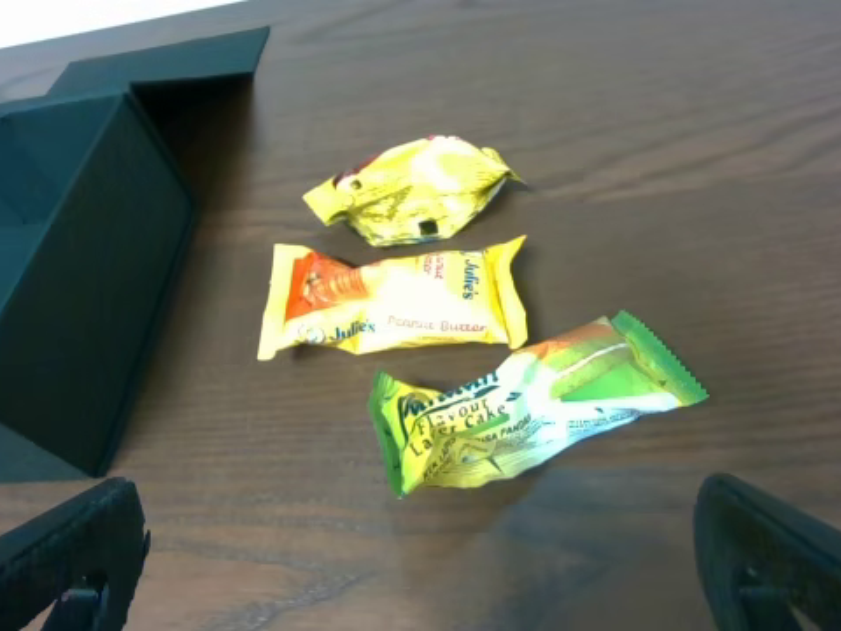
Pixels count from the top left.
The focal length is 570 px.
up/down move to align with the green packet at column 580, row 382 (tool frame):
down by 3.9cm
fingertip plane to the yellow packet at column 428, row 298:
16.1cm
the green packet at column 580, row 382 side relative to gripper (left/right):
right
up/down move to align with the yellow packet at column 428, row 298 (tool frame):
down by 2.8cm
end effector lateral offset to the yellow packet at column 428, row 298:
right by 0.7cm
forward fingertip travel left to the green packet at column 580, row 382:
10.8cm
